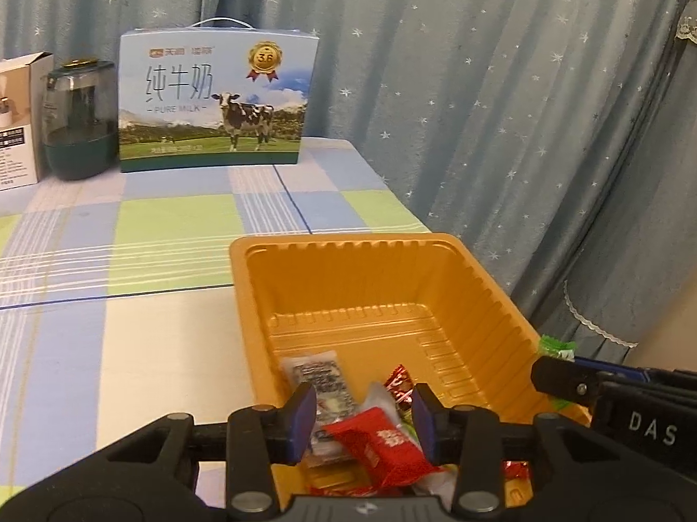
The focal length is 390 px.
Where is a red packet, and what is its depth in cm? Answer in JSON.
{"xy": [386, 451], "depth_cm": 20.4}
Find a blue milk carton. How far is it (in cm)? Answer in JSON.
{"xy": [218, 104], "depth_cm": 46.1}
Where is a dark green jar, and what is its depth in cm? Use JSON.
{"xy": [81, 120], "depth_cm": 38.3}
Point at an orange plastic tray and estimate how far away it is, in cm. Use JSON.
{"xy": [345, 241], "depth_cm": 32.6}
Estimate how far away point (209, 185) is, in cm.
47.4
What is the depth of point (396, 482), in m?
0.201
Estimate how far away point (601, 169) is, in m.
1.062
